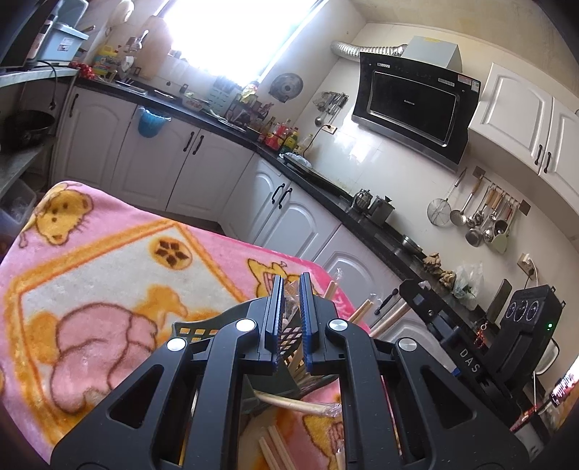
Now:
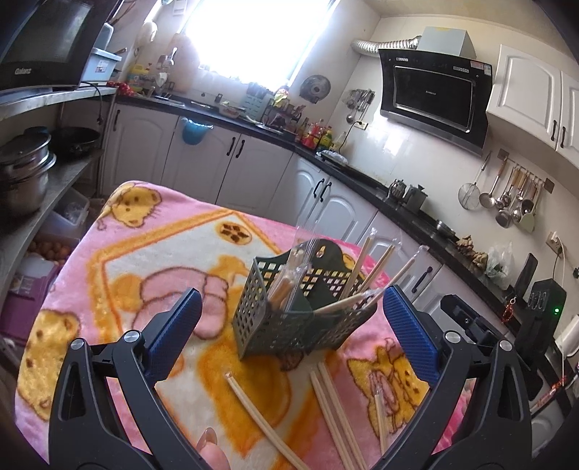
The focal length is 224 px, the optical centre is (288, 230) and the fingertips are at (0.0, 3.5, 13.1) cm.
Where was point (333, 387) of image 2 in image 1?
[286, 453]
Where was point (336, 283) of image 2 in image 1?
[289, 339]
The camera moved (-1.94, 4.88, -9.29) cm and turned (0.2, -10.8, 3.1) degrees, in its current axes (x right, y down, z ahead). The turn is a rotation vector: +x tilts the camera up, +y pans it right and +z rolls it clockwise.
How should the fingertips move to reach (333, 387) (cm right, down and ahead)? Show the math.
In image 1: (286, 453)
Lens distortion: too large to triangulate
Depth ≈ 25.8 cm
Right of the camera ≈ 6.3 cm
Down from the camera ≈ 22.6 cm
Offset = (right, down, depth) − fingertips = (6.3, 22.6, 25.8) − (0.0, 3.5, 13.1) = (6.3, 19.1, 12.7) cm
Would the fingertips close on that exact spot? no
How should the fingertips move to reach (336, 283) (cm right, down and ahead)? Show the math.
In image 1: (289, 339)
Lens distortion: too large to triangulate
Depth ≈ 34.1 cm
Right of the camera ≈ 7.5 cm
Down from the camera ≈ 8.4 cm
Offset = (right, down, depth) − fingertips = (7.5, 8.4, 34.1) − (0.0, 3.5, 13.1) = (7.5, 4.9, 21.0) cm
Would the fingertips close on that exact spot? no
